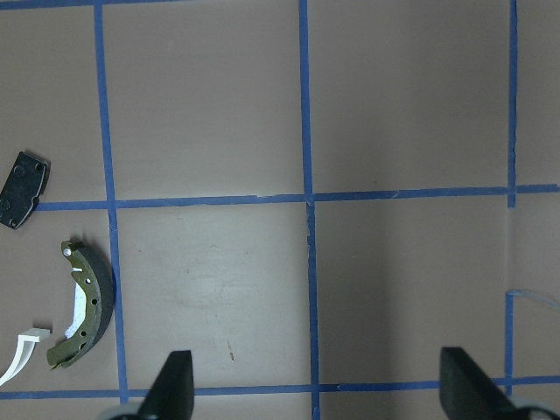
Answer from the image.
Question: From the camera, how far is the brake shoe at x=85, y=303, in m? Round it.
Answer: approx. 0.49 m

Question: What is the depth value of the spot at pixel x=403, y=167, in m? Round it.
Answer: approx. 0.48 m

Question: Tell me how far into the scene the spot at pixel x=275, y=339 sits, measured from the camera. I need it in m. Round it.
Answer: approx. 0.50 m

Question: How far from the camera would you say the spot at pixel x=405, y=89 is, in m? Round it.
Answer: approx. 0.48 m

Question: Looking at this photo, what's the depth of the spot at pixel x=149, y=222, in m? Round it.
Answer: approx. 0.49 m

